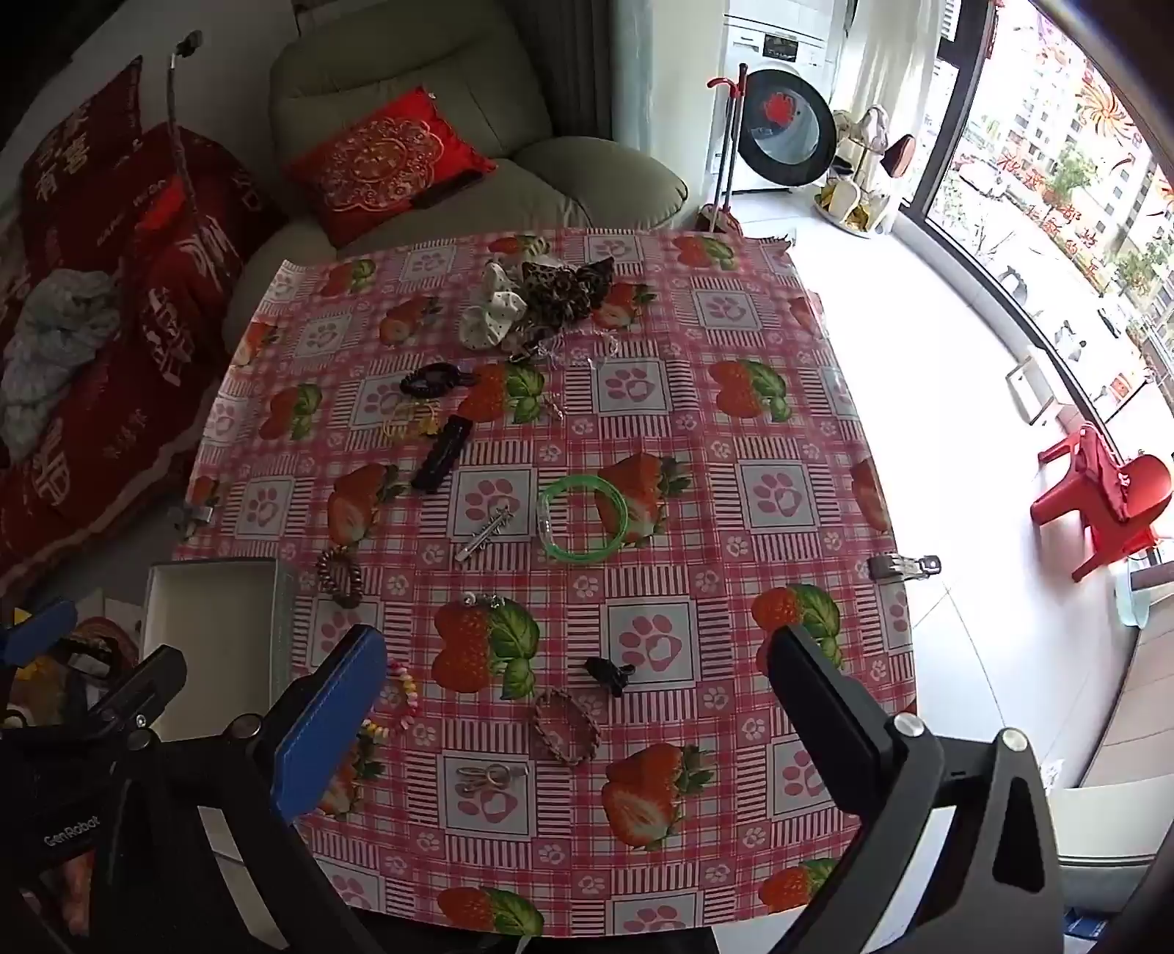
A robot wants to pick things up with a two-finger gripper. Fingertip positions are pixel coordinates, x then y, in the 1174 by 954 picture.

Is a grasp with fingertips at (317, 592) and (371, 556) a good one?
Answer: Yes

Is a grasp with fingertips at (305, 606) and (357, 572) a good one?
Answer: No

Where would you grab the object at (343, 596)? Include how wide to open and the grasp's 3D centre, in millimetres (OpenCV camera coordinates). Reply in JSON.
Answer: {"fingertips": [[321, 597], [369, 558]], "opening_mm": 59, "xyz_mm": [-201, 67, 354]}

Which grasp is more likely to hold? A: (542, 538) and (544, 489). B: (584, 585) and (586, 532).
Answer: B

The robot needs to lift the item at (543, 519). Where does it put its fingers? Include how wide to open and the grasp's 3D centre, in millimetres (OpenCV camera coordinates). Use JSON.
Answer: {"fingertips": [[536, 547], [630, 496]], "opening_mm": 90, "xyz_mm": [8, 17, 371]}

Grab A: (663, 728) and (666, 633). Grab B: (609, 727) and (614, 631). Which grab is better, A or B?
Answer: B

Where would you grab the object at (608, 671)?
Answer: [[600, 709], [614, 648]]

